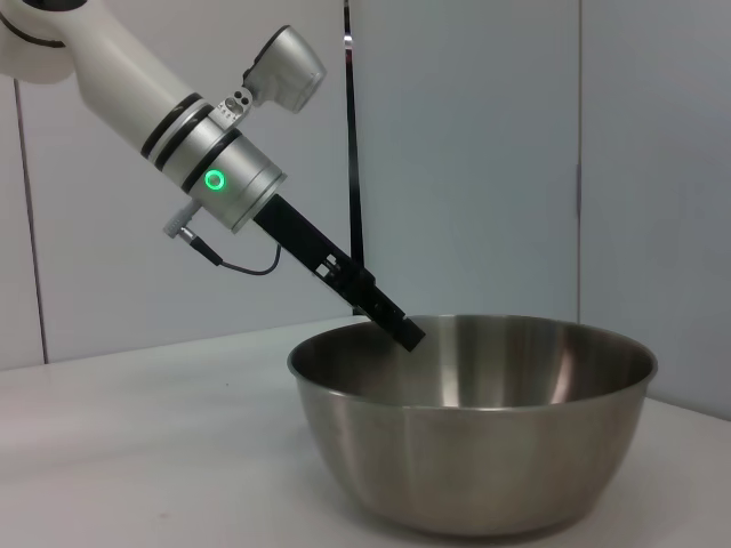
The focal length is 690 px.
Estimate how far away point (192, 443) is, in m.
0.542
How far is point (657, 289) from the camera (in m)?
0.582
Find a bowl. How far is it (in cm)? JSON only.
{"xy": [468, 446], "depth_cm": 34.7}
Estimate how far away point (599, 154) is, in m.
0.616
